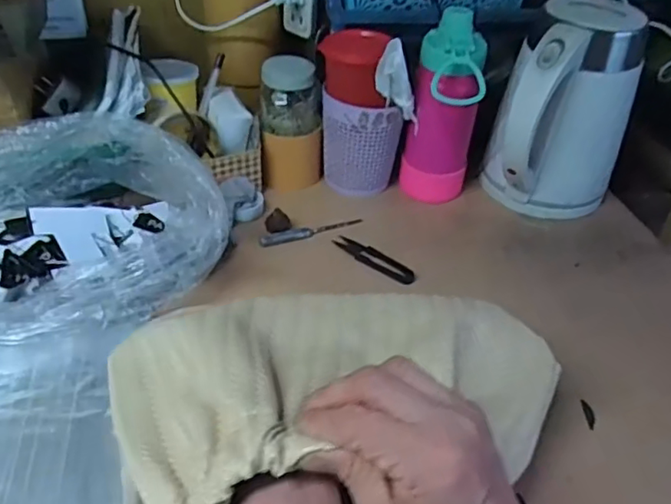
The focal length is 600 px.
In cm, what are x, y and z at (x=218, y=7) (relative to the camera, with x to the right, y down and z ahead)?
(-14.0, -29.1, 70.9)

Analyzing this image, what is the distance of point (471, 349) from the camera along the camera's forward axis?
16.10 inches

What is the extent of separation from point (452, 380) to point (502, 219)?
1.246ft

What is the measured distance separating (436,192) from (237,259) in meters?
0.26

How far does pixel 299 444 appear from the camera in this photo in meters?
0.28

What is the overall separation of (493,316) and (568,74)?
284mm

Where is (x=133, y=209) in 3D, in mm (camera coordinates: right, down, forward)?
(-205, -43, 605)

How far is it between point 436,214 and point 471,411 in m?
0.44

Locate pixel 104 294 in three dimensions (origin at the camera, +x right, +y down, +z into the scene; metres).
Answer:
(-0.200, 0.037, 0.515)

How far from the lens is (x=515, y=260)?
64.7cm

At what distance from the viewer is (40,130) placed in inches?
20.49

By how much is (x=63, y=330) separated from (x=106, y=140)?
190 millimetres

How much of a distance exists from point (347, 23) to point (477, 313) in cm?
37.4

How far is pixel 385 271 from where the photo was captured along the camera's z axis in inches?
24.06

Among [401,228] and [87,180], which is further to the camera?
[401,228]

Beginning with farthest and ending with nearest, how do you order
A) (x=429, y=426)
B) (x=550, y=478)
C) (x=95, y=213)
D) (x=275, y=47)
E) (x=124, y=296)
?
(x=275, y=47), (x=95, y=213), (x=124, y=296), (x=550, y=478), (x=429, y=426)

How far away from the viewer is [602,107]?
0.63m

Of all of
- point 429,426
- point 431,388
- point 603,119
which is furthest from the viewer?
point 603,119

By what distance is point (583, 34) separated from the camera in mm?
572

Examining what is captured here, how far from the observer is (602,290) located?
1.973ft

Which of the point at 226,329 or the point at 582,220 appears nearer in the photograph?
the point at 226,329

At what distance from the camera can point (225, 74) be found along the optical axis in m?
0.74

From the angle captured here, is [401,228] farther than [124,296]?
Yes
